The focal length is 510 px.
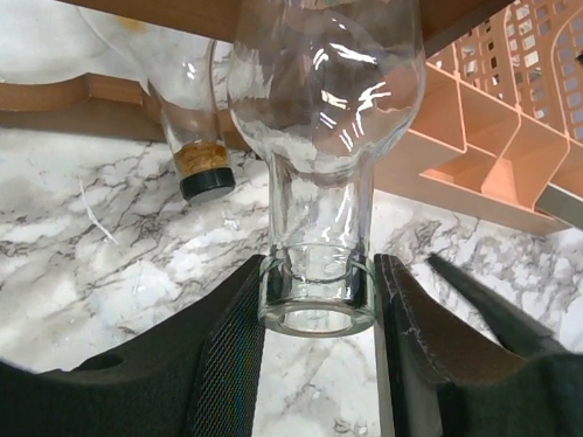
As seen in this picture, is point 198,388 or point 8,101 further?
point 8,101

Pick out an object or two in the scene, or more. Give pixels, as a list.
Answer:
- clear wine bottle (326, 91)

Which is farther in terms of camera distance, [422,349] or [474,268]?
[474,268]

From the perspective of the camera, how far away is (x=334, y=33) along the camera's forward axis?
0.145 m

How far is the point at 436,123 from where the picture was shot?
375 mm

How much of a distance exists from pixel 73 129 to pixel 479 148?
0.300 meters

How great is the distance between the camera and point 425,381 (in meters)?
0.062

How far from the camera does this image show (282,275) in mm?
129

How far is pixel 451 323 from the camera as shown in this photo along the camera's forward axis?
91 millimetres

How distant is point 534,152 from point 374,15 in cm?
38.1

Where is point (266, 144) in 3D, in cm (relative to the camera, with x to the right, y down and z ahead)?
(-0.7, -2.1, 14.2)

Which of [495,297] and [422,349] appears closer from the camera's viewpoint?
[422,349]

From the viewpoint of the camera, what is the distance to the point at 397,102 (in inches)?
5.62

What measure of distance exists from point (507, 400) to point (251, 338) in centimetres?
8.4

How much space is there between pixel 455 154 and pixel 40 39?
269 millimetres

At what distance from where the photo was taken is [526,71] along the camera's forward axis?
501 millimetres

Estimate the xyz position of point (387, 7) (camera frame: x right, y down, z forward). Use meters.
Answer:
(0.030, -0.065, 0.152)

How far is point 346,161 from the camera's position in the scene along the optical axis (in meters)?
0.135
